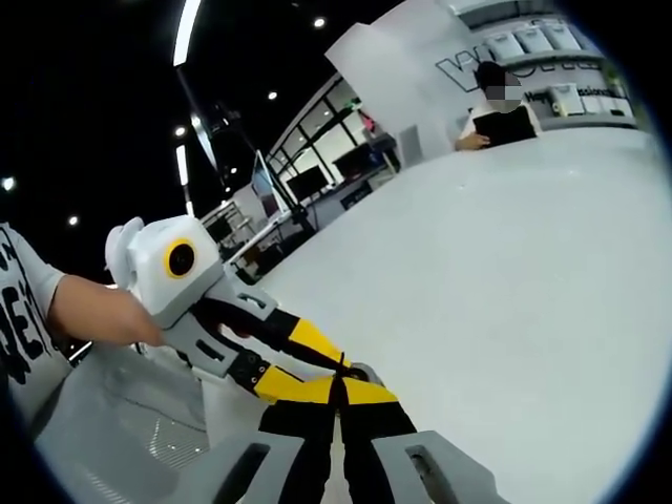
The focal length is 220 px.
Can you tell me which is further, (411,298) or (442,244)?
(442,244)

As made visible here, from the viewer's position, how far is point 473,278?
17.9 cm

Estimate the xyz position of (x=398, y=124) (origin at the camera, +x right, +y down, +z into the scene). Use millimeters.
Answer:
(619, -1469, 1877)

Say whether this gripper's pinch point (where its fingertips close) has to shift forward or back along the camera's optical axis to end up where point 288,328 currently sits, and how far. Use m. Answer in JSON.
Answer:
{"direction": "forward", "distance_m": 0.025}

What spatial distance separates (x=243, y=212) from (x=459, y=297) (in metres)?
5.028

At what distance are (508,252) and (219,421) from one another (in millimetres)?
359

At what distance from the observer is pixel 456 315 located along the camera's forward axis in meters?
0.158

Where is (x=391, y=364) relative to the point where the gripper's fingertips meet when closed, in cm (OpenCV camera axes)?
(3.6, 1.3, 3.0)

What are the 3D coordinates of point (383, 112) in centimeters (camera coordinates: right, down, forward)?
(47.6, -161.8, 187.8)

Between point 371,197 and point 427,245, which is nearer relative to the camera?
point 427,245

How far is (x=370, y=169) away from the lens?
7.227 ft

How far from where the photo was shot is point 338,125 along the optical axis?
299.2 cm

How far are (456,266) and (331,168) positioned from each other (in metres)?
3.872

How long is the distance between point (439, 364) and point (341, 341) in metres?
0.104

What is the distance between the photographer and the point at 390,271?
27.8 cm

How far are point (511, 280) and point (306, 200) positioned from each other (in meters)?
2.543

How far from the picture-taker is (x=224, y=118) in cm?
63.9

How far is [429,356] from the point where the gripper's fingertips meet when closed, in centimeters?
6.4

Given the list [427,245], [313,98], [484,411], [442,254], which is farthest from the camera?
[313,98]

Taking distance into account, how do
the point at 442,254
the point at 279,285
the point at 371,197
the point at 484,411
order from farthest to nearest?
1. the point at 371,197
2. the point at 279,285
3. the point at 442,254
4. the point at 484,411

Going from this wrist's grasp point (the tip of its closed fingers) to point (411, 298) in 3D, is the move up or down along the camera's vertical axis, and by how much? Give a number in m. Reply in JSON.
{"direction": "up", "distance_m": 0.030}

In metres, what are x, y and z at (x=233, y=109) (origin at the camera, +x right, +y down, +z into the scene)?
(-0.426, -0.641, 0.657)

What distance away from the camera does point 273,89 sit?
2242 mm

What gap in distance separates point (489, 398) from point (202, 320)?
206 mm

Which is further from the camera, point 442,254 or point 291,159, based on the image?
point 291,159

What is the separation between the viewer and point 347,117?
2814 mm

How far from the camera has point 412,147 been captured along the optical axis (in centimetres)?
153.0
